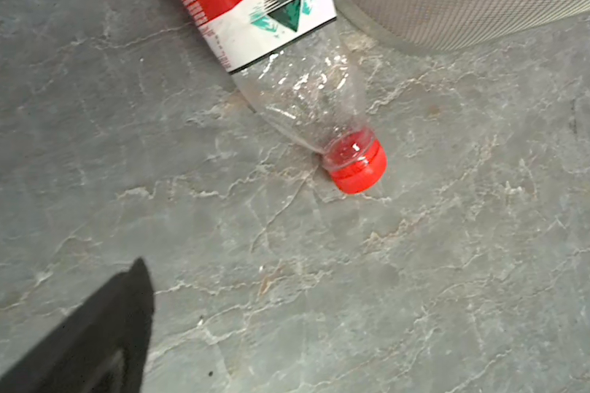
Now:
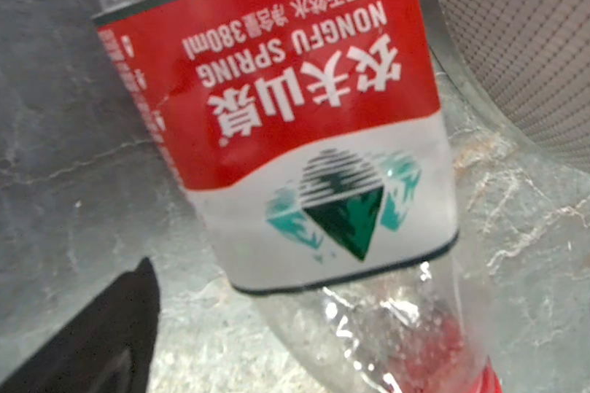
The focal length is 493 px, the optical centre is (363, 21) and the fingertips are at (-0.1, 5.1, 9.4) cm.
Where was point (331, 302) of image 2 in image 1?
[284, 63]
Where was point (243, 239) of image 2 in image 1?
[239, 34]
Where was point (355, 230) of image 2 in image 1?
[291, 18]
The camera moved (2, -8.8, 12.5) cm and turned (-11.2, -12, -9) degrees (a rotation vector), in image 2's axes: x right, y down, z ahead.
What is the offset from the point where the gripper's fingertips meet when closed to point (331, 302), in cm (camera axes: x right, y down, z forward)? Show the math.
Same point in image 1: (284, 63)
Lens distortion: small
Corrected for the turn = (284, 63) rotated by (11.2, 12, 9) degrees = (390, -38)
Disparity in y = -38 - 302 = -340 px
Pixels from centre = -38 - 21 = -59 px
Depth = (focal length * move down - pixels from centre * move ahead) / disparity = (493 * (-8.8) - (-59) * 12.5) / (-340) = (-4338.4 - (-737.5)) / (-340) = -3600.9 / (-340) = 10.6 cm
Right of the camera ~ -0.7 cm
Down from the camera ~ 5.7 cm
From the fingertips = (right, down, depth) - fingertips = (-0.7, 5.7, 10.6) - (-0.1, 5.1, 9.4) = (-0.6, 0.6, 1.2) cm
Would the fingertips close on that exact spot? maybe
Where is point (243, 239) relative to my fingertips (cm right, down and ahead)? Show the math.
Same point in image 1: (239, 34)
Lens distortion: small
Corrected for the turn = (239, 34) rotated by (11.2, 12, 9) degrees = (351, -73)
Disparity in y = -73 - 239 = -312 px
Pixels from centre = -73 - 21 = -94 px
Depth = (focal length * move down - pixels from centre * move ahead) / disparity = (493 * (-8.8) - (-94) * 12.5) / (-312) = (-4338.4 - (-1175)) / (-312) = -3163.4 / (-312) = 10.1 cm
Right of the camera ~ -2.5 cm
Down from the camera ~ 4.2 cm
From the fingertips = (right, down, depth) - fingertips = (-2.5, 4.2, 10.1) - (-0.1, 5.1, 9.4) = (-2.4, -0.9, 0.7) cm
Would the fingertips close on that exact spot? maybe
